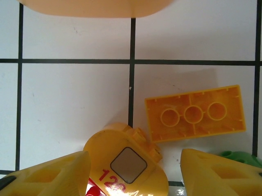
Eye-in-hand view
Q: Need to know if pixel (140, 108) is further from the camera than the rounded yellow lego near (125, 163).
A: yes
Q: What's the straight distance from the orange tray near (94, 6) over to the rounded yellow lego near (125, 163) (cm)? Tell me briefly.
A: Close to 10.8 cm.
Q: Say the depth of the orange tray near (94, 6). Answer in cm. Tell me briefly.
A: Somewhere near 11.0 cm.
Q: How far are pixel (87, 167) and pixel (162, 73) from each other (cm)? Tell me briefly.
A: About 8.9 cm, straight-line.
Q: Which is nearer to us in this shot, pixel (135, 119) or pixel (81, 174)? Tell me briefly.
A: I'd say pixel (81, 174).
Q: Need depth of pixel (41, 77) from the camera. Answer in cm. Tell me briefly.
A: It's 14.0 cm away.
